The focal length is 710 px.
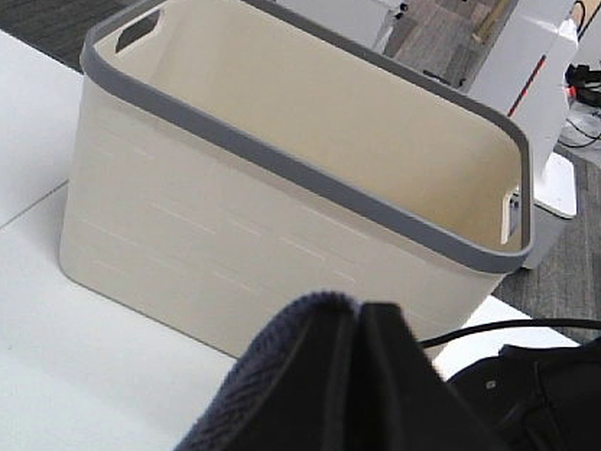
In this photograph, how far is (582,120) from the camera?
3.123 m

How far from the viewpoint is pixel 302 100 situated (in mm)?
702

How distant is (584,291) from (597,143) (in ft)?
3.936

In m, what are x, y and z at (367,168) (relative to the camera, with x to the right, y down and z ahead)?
(0.068, -0.058, 0.718)

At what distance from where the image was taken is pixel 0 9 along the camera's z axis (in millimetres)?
2272

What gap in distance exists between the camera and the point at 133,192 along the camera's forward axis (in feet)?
1.752

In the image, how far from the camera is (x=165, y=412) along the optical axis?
1.801ft

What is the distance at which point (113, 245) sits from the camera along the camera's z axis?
22.44 inches

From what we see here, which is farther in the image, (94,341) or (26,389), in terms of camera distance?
(94,341)

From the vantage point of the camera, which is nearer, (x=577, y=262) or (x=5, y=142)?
(x=5, y=142)

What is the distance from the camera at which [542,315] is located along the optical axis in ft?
6.685

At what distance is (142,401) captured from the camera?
55.0 centimetres

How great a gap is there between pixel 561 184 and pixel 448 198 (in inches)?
62.06

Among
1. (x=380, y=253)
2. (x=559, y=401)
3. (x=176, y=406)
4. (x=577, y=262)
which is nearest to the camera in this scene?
(x=559, y=401)

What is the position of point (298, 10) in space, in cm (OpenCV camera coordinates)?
(-0.7, -62.7, 204.7)

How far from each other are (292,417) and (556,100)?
6.588 ft

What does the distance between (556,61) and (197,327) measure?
5.184ft

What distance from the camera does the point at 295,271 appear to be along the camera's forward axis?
530 mm

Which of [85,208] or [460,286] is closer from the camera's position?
[460,286]

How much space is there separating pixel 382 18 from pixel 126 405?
163.4 cm

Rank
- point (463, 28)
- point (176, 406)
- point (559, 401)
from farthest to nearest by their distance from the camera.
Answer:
1. point (463, 28)
2. point (176, 406)
3. point (559, 401)

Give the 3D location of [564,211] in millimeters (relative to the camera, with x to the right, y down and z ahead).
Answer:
(759, -38, 2013)

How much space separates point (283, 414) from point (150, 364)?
0.511 m
